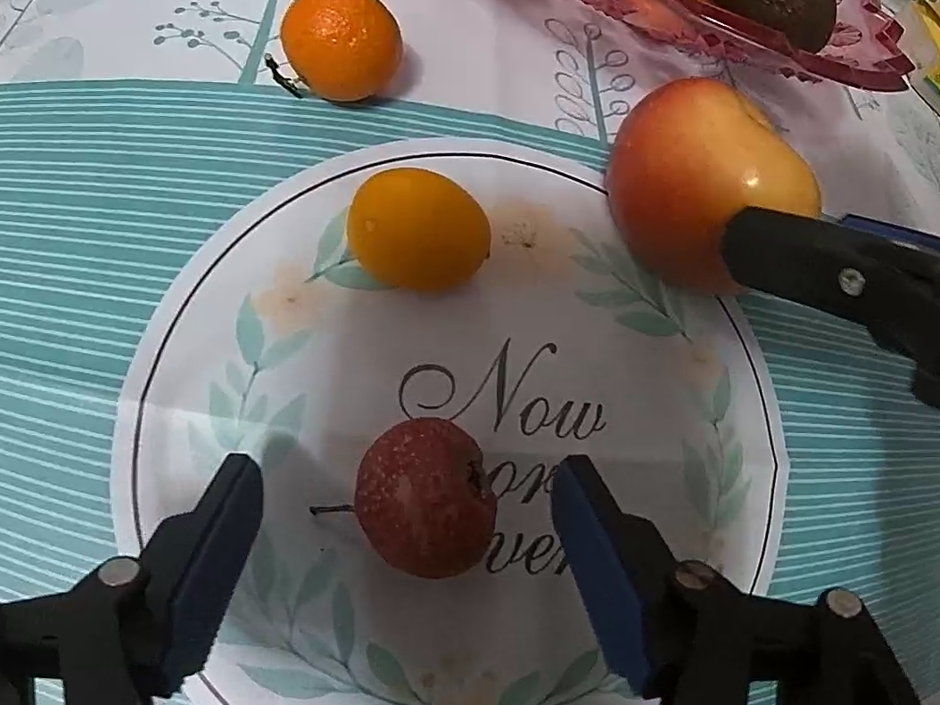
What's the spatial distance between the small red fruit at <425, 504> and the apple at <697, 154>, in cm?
~10.7 cm.
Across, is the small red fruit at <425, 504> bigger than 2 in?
No.
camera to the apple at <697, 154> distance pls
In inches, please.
~4.7 in.
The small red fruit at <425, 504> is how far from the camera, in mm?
~104 mm.
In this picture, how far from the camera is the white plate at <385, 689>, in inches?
~4.6 in.
